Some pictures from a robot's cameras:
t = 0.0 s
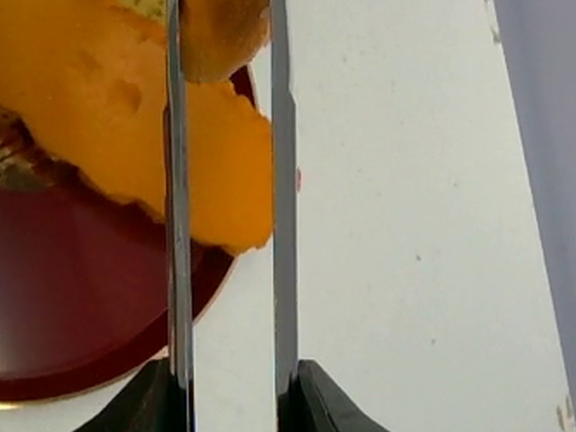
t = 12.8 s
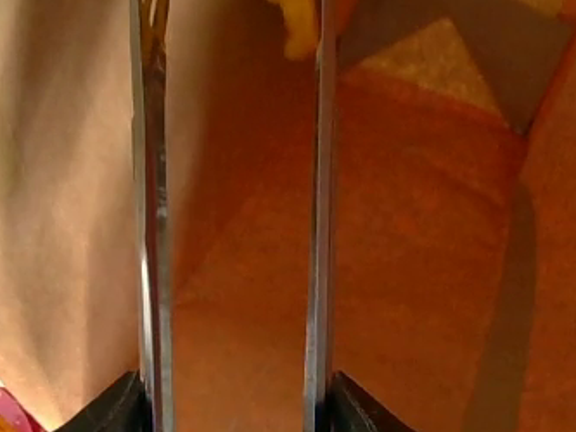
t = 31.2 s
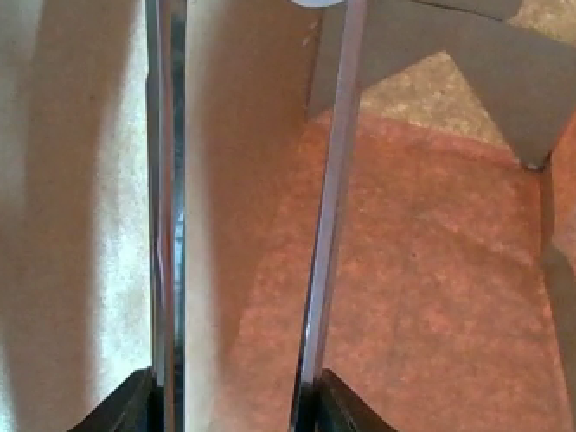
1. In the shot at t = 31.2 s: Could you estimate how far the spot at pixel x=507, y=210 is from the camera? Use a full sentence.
The z-distance from the camera to the spot at pixel x=507, y=210 is 261 mm.
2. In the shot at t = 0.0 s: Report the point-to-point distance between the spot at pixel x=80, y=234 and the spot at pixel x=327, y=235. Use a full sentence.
The 3D distance between the spot at pixel x=80, y=234 and the spot at pixel x=327, y=235 comes to 202 mm.
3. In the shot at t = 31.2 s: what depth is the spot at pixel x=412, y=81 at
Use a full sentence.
The spot at pixel x=412, y=81 appears at a camera distance of 249 mm.
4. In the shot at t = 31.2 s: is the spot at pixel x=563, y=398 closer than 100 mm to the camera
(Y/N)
N
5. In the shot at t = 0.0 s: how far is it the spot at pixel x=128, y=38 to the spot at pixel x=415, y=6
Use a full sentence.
The spot at pixel x=128, y=38 and the spot at pixel x=415, y=6 sit about 330 mm from each other.
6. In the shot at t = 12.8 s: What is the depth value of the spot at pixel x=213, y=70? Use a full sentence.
The spot at pixel x=213, y=70 is at a depth of 238 mm.
